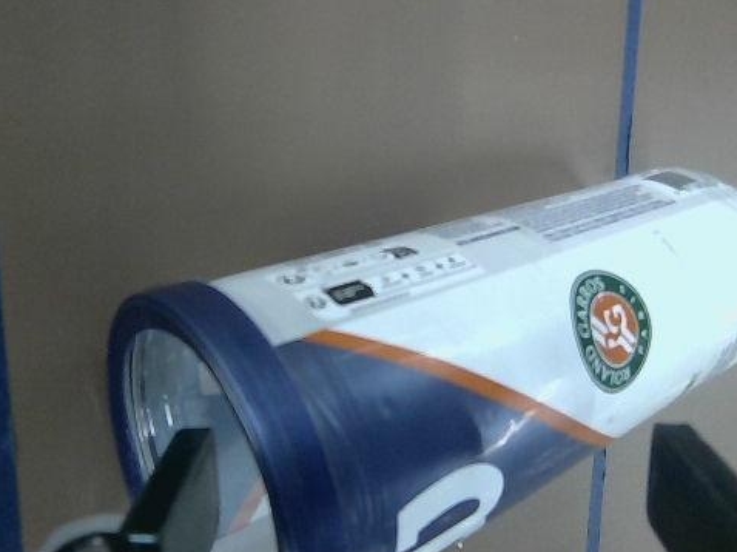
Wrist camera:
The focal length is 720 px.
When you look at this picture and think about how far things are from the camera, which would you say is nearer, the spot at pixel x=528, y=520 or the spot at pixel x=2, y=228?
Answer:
The spot at pixel x=2, y=228 is in front.
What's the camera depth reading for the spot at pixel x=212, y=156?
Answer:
Maybe 17.8 cm.
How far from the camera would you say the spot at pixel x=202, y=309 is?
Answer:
Looks like 13.1 cm.
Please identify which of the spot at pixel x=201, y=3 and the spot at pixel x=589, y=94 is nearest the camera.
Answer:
The spot at pixel x=201, y=3, I think.
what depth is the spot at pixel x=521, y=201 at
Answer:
I'd say 25.8 cm.
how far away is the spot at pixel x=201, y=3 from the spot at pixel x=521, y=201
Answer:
13.4 cm
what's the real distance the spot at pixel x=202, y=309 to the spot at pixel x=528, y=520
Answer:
About 21.1 cm apart.
